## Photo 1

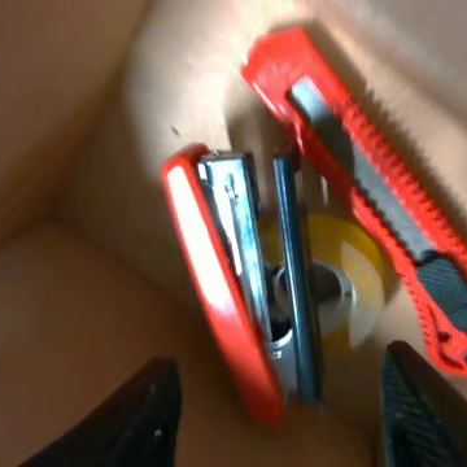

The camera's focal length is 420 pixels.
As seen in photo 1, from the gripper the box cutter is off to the right.
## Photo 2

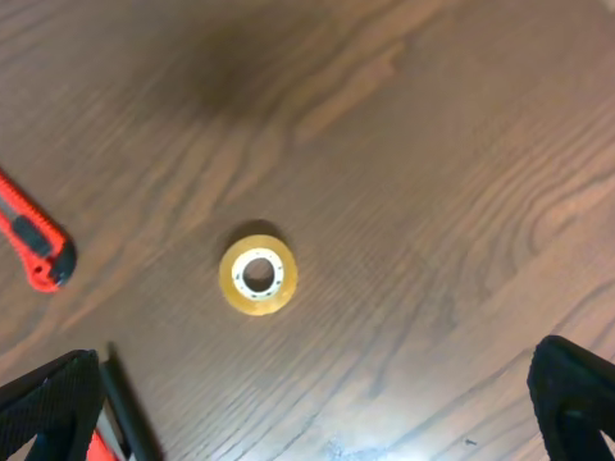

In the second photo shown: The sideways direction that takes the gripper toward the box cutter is left.
